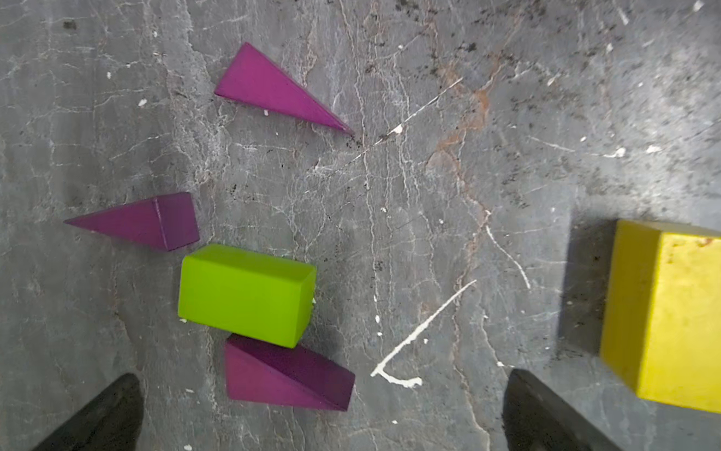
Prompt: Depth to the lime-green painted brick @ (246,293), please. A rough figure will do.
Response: 0.17 m.

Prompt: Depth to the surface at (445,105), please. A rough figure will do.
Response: 0.17 m.

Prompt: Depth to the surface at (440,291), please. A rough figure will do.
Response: 0.19 m.

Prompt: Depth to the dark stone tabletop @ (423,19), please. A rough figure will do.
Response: 0.17 m.

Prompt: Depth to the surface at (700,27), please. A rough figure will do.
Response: 0.16 m.

